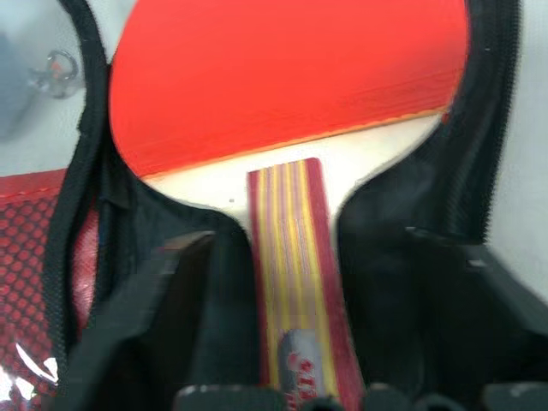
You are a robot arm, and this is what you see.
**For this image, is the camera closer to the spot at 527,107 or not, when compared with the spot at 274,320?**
nope

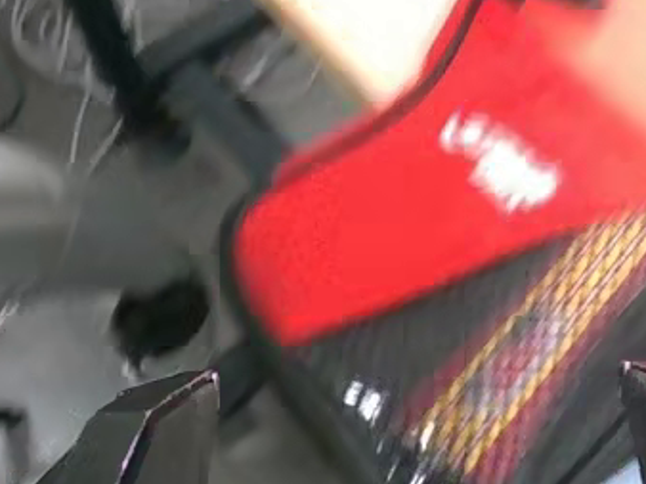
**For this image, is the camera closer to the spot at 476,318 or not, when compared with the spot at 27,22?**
yep

